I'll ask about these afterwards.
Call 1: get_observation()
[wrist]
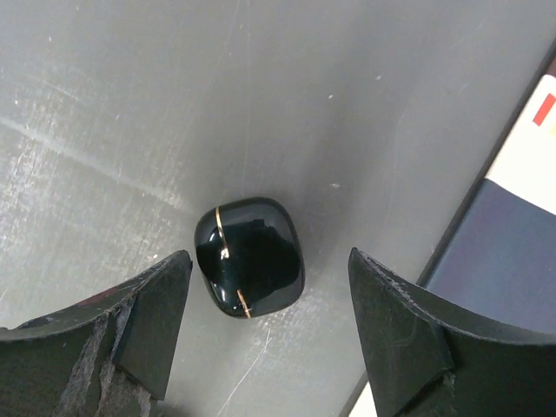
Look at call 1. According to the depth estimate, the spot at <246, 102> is 151mm from the camera.
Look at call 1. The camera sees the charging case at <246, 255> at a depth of 142mm.
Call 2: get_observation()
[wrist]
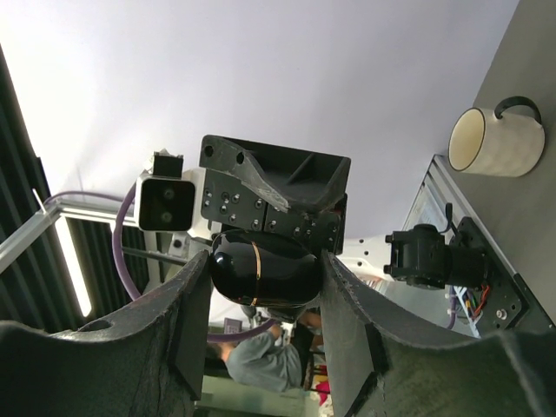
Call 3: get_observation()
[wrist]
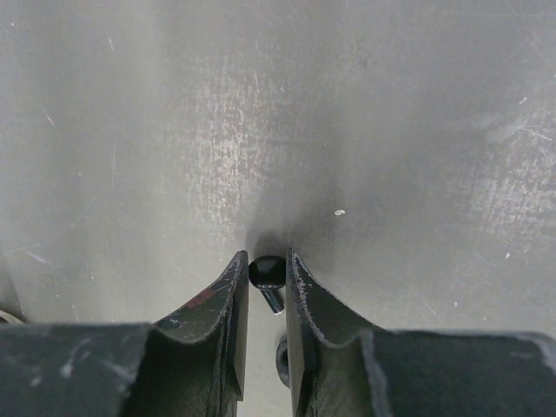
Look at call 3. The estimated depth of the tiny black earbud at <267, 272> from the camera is 148mm.
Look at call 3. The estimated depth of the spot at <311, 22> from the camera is 115mm.
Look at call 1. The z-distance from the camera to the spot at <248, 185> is 159mm.
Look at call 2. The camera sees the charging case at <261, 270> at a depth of 126mm.
